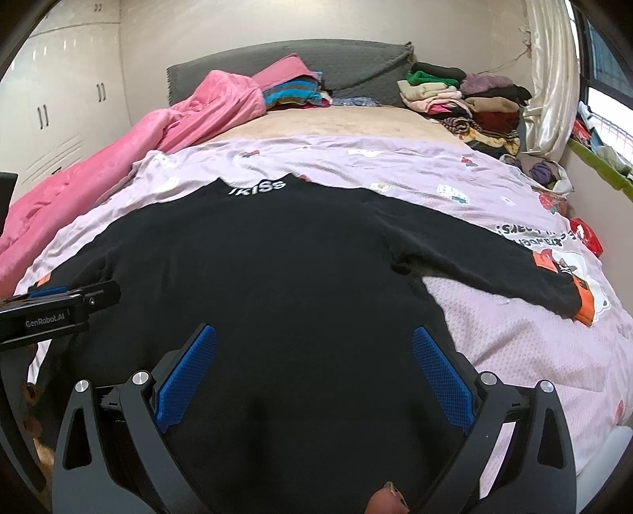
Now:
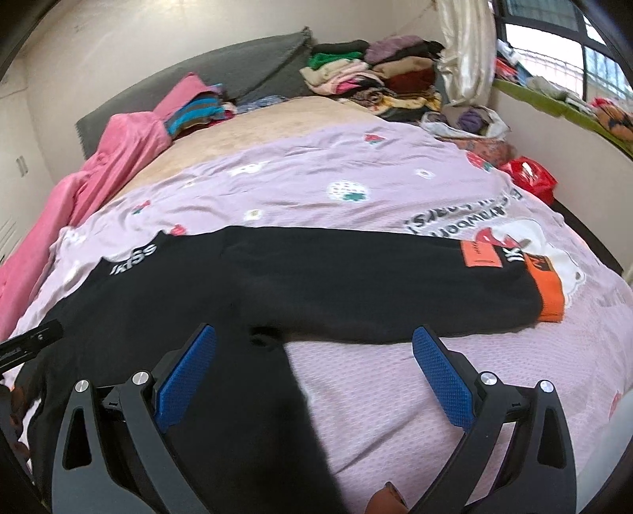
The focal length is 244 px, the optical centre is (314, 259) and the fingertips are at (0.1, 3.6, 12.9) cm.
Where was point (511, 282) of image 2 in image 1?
[563, 284]
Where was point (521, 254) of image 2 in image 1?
[570, 271]
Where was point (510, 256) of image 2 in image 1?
[563, 269]
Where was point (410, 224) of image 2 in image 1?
[500, 229]
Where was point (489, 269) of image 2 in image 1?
[550, 271]
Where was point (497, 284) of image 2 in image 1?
[554, 282]
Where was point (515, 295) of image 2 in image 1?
[565, 293]
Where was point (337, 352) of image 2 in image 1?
[462, 287]
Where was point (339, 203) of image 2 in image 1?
[449, 200]
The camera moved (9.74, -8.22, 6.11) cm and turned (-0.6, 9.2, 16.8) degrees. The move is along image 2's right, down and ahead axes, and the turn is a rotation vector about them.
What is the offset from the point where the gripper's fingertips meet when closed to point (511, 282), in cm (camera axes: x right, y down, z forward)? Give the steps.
In image 1: (563, 284)
Lens distortion: too large to triangulate
Depth by eye ≈ 17.6 cm
Right of the camera ≈ 19.0 cm
Down from the camera ≈ 2.2 cm
From the fingertips = (right, down, depth) − fingertips = (19.0, 2.2, 17.6) − (0.1, 3.6, 12.9) = (18.9, -1.4, 4.7) cm
If I closed now, would that point be between the fingertips? no
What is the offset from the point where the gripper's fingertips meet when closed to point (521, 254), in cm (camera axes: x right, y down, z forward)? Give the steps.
In image 1: (570, 271)
Lens distortion: too large to triangulate
Depth by eye ≈ 19.3 cm
Right of the camera ≈ 22.6 cm
Down from the camera ≈ -0.5 cm
From the fingertips = (right, down, depth) − fingertips = (22.6, -0.5, 19.3) − (0.1, 3.6, 12.9) = (22.5, -4.1, 6.4) cm
If I closed now, would that point be between the fingertips? no
